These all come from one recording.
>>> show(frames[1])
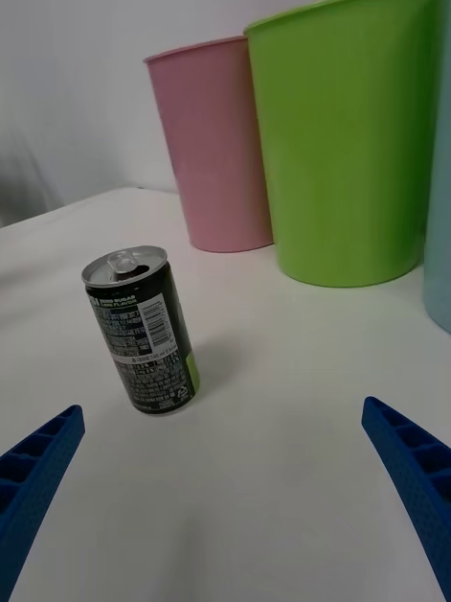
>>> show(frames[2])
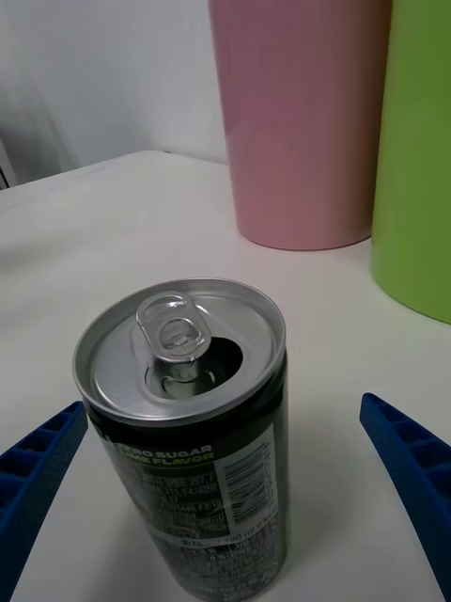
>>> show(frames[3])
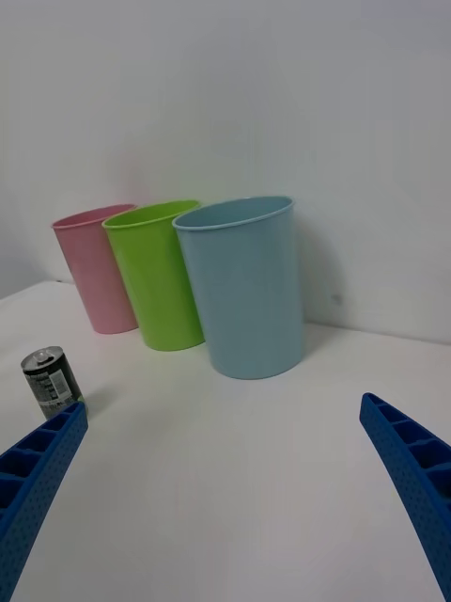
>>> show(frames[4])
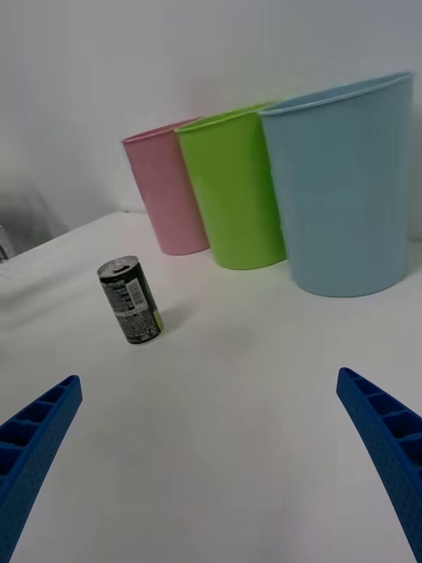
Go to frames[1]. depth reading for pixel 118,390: 28.5 cm
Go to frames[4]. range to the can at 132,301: 41.2 cm
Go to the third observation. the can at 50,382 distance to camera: 45.8 cm
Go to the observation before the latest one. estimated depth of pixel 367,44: 42.2 cm
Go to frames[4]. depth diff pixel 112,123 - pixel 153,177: 29.8 cm
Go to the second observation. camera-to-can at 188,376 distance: 8.3 cm
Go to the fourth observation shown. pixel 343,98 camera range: 30.7 cm
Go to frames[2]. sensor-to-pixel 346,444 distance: 17.4 cm
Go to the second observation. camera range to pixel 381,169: 24.3 cm
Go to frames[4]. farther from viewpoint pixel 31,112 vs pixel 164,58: pixel 31,112
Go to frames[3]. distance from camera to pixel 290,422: 42.9 cm
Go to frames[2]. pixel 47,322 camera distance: 29.2 cm
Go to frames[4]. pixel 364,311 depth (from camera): 38.7 cm
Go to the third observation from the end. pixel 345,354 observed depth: 22.2 cm
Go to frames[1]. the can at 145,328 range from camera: 22.1 cm
